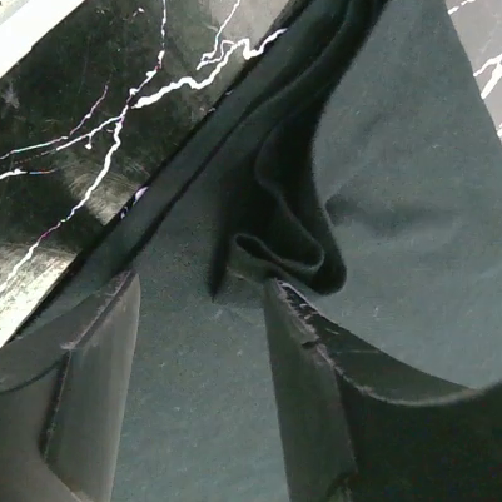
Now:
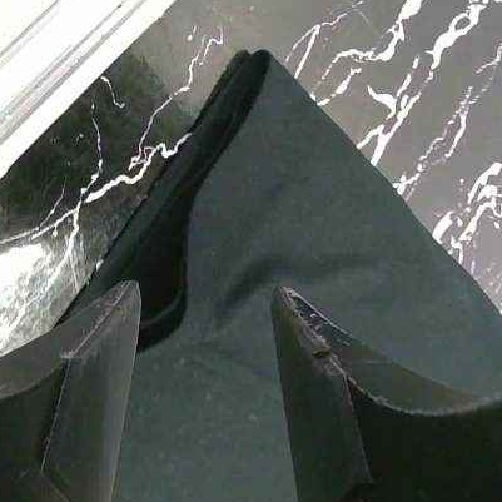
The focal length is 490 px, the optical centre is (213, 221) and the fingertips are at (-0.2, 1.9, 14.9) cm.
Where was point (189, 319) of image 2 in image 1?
[234, 269]
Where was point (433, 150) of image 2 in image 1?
out of view
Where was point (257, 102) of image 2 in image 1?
out of view
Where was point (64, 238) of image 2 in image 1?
[100, 154]
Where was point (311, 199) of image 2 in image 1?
[405, 138]
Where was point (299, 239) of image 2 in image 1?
[378, 184]
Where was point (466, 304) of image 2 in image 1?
out of view
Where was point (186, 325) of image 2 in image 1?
[230, 273]
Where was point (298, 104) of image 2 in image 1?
[428, 9]
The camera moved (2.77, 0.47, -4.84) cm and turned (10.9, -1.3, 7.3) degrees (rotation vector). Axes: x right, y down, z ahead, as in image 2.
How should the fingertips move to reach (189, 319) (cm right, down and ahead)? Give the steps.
Same point in image 1: (234, 269)
Lens distortion: small
With the camera's turn undone = (234, 269) rotated by (-10.9, 1.3, -7.3) degrees = (258, 362)
Parallax in x = 258 - 189 = 69 px
Pixels from centre = 258 - 213 = 45 px
Depth = (focal length * move right - pixels from centre * move ahead) / parallax = (490 * 2.77 - 45 * (-4.84)) / 69 = (1357.3 - (-217.8)) / 69 = 1575.1 / 69 = 22.8 cm
Right of the camera = (x - centre x) * depth / focal length = (189 - 213) * 22.8 / 490 = -1.1 cm
Down from the camera = (y - centre y) * depth / focal length = (319 - 221) * 22.8 / 490 = 4.6 cm
From the fingertips = (right, down, depth) - fingertips = (-1.1, 4.6, 22.8) - (-0.2, 1.9, 14.9) = (-0.9, 2.7, 7.9) cm
Between the fingers? no
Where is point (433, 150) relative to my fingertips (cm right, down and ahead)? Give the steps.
Same point in image 1: out of view, so can't triangulate
Depth ~ 28.1 cm
Right of the camera ~ 12.8 cm
Down from the camera ~ -4.1 cm
From the fingertips = (right, down, depth) - fingertips = (12.8, -4.1, 28.1) - (-0.2, 1.9, 14.9) = (13.0, -6.0, 13.2) cm
Between the fingers? no
